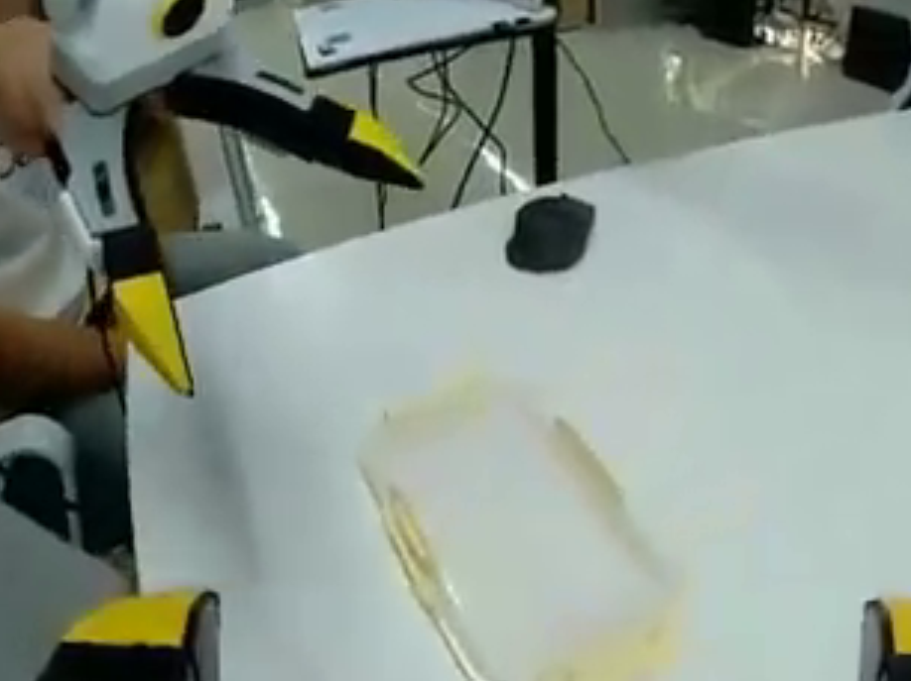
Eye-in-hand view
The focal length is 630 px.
Please work out how wide the dark mouse is. Report lengths in centimeters. Answer: 6.5
What's the distance from my viewpoint to the dark mouse? Report lengths in centimeters. Answer: 49.4
